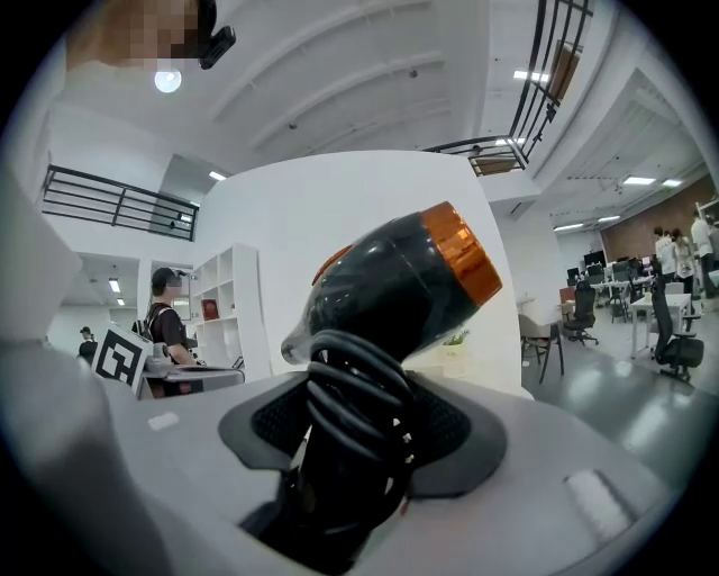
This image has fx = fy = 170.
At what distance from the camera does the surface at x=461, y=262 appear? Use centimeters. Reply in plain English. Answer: From where the picture was taken, the surface at x=461, y=262 is about 7 centimetres away.
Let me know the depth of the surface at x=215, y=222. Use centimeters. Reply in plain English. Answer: The scene depth at the surface at x=215, y=222 is 202 centimetres.
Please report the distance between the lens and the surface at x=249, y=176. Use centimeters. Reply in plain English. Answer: Measured from the camera, the surface at x=249, y=176 is 176 centimetres away.
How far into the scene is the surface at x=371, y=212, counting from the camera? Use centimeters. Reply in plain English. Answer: From the viewpoint of this photo, the surface at x=371, y=212 is 103 centimetres away.
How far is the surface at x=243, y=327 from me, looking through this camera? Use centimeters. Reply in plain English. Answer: The depth of the surface at x=243, y=327 is 122 centimetres.
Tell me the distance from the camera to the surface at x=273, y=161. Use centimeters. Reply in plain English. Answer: The photo places the surface at x=273, y=161 at a depth of 379 centimetres.
